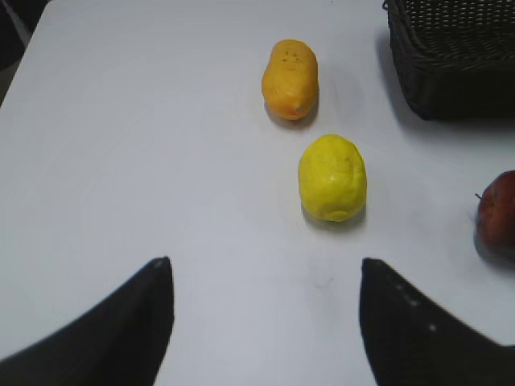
Robot self-check: advance 70 cm in gripper direction; still short of the dark woven wicker basket at <451, 56>?
=> no
what's the in-plane offset to the dark woven wicker basket at <451, 56> from the tool tip's line
Use cm.
=> 16.6 cm to the right; 5.3 cm up
